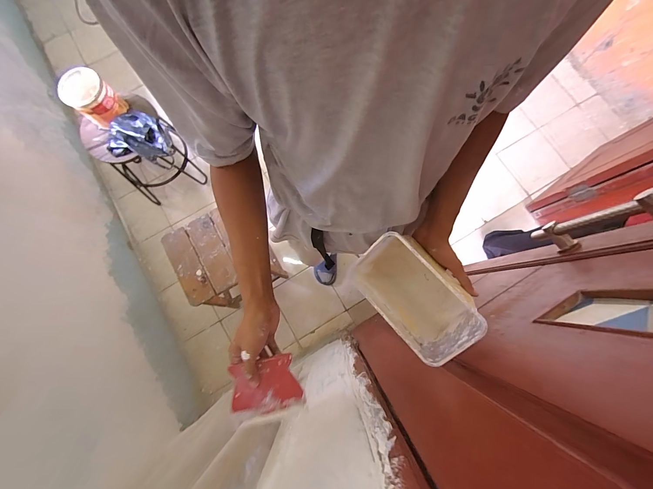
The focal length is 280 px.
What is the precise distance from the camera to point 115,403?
103.4 centimetres

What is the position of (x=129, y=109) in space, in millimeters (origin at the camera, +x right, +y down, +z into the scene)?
(-856, -584, 1229)

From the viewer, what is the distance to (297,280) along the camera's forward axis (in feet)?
5.17

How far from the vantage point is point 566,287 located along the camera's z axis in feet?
1.59

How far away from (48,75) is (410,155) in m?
2.67

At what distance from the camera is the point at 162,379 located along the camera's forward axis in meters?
1.25

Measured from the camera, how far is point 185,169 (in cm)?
150.2

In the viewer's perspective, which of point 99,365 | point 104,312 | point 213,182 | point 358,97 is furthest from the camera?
point 104,312

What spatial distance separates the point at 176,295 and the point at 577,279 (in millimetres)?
1640

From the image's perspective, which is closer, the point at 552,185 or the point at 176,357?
the point at 176,357

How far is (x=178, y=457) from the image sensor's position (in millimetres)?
480

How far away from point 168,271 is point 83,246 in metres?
0.41

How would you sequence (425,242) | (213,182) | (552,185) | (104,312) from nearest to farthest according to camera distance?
(213,182)
(425,242)
(104,312)
(552,185)

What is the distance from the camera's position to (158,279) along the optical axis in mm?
1543

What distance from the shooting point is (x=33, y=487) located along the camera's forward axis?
0.77 m

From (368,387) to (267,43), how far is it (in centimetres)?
58.7

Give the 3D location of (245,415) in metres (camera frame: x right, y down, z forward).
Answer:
(-0.136, 0.289, 0.479)

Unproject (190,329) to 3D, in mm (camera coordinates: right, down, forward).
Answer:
(-704, 443, 1466)

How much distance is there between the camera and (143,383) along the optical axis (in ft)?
3.81

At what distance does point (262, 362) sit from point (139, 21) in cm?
45.3

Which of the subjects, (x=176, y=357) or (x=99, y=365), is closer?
(x=99, y=365)

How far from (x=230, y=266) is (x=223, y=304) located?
14.07 inches
